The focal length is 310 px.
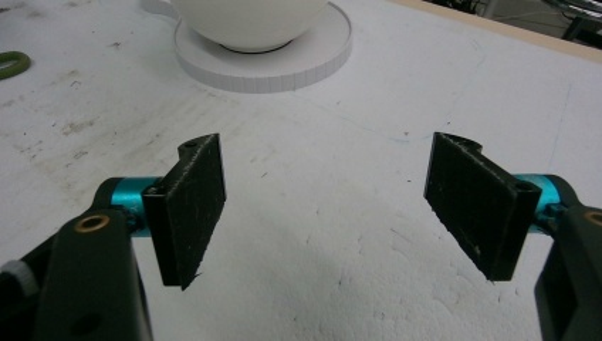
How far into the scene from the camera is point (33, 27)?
0.317 meters

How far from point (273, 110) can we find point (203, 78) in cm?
6.8

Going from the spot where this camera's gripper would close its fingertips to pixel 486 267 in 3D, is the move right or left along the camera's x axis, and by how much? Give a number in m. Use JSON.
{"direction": "right", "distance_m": 0.041}

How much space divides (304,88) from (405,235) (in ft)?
0.463

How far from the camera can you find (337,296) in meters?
0.149

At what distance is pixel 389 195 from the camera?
0.185m

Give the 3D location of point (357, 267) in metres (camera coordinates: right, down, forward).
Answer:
(0.029, 0.050, 0.158)

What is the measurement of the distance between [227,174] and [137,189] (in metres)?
0.114

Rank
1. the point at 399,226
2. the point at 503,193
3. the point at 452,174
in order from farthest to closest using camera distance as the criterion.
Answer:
1. the point at 399,226
2. the point at 452,174
3. the point at 503,193

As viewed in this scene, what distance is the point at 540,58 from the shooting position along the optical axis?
277mm

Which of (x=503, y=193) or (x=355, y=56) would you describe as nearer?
(x=503, y=193)

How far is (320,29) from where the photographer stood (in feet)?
0.936

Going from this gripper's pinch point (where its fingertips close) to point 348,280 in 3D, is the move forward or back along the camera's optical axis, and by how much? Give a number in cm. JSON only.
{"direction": "forward", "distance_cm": 4.1}

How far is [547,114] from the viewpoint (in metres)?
0.230

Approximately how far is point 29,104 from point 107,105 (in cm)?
6.3

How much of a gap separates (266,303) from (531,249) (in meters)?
0.142

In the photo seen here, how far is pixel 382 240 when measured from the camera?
0.547ft

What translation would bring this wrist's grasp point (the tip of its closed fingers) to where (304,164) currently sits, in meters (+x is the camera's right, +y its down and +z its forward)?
(-0.006, -0.010, 0.088)

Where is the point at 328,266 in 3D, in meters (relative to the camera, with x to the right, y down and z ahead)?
(0.014, 0.049, 0.158)

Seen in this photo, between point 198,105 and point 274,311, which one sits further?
point 198,105

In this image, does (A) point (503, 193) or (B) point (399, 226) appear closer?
(A) point (503, 193)

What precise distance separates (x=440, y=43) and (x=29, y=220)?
0.347 meters

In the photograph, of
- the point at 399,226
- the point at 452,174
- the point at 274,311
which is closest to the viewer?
the point at 452,174

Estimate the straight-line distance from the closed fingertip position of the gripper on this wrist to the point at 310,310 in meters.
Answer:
0.068

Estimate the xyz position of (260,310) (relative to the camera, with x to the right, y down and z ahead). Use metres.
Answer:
(-0.019, 0.066, 0.145)

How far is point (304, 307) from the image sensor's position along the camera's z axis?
14.6 cm

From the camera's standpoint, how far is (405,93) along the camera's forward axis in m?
0.247
